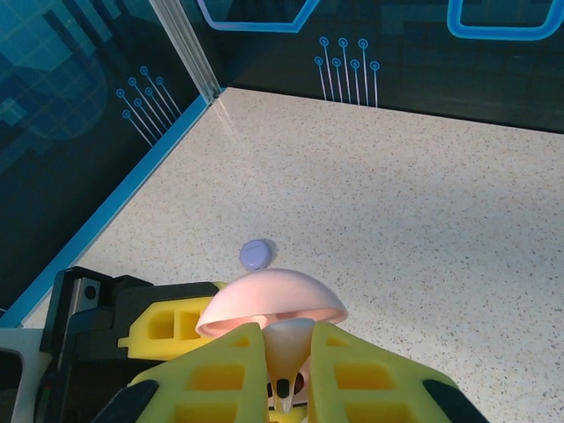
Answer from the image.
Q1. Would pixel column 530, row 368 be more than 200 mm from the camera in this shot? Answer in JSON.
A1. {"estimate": true}

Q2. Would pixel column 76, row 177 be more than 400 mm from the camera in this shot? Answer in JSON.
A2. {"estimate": true}

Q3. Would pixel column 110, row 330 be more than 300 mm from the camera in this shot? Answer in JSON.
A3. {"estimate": false}

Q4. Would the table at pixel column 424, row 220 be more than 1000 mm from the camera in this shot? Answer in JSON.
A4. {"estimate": false}

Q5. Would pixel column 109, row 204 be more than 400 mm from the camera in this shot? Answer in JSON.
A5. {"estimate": true}

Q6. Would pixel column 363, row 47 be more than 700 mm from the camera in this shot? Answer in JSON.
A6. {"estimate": false}

